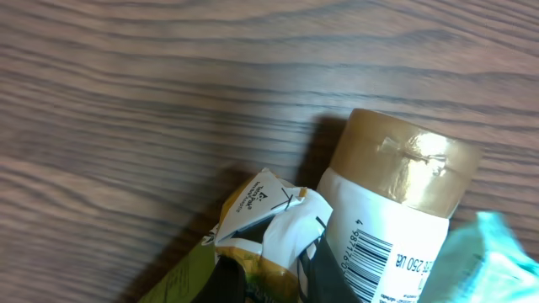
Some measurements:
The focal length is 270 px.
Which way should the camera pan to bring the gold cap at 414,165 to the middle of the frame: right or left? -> right
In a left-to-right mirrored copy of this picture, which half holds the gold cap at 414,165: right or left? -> left
